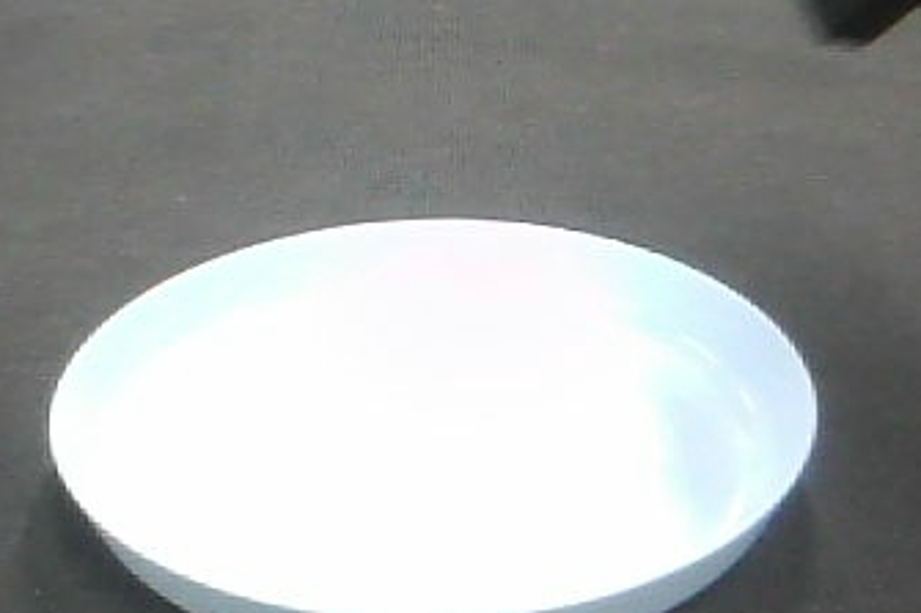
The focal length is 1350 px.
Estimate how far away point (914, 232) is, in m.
0.47
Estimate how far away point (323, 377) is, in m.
0.37
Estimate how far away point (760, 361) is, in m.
0.35
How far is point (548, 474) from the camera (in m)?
0.32
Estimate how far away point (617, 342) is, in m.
0.38
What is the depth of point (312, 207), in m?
0.49
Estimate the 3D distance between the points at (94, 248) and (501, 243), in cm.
14.3
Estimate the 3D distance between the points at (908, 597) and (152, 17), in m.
0.57
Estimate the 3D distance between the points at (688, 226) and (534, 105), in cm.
14.7
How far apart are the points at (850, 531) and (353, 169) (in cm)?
27.4
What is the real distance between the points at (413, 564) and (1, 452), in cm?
12.0
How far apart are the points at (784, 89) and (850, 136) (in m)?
0.06
